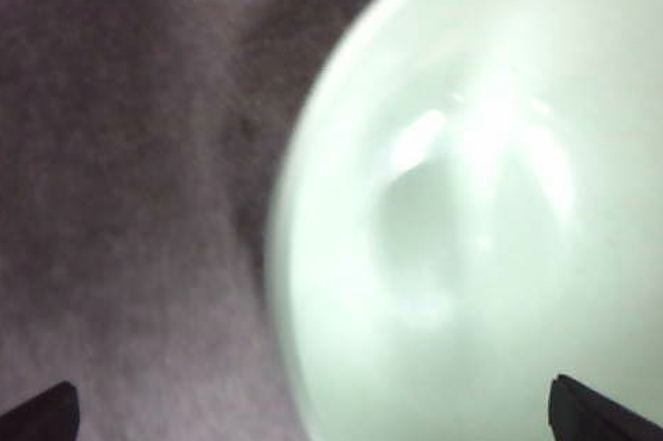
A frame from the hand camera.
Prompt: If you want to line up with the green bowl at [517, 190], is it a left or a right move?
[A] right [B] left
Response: [A] right

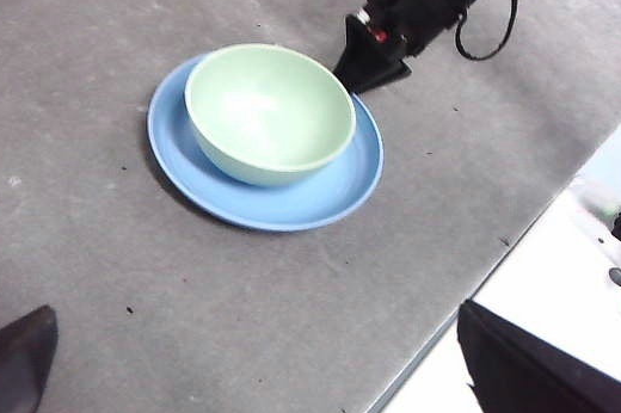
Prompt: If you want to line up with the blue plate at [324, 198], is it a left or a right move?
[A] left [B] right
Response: [B] right

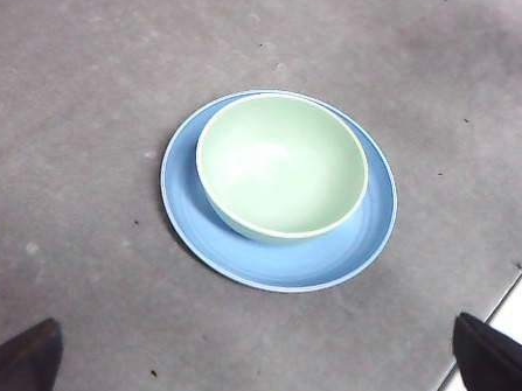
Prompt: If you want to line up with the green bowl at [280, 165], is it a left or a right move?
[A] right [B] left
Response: [A] right

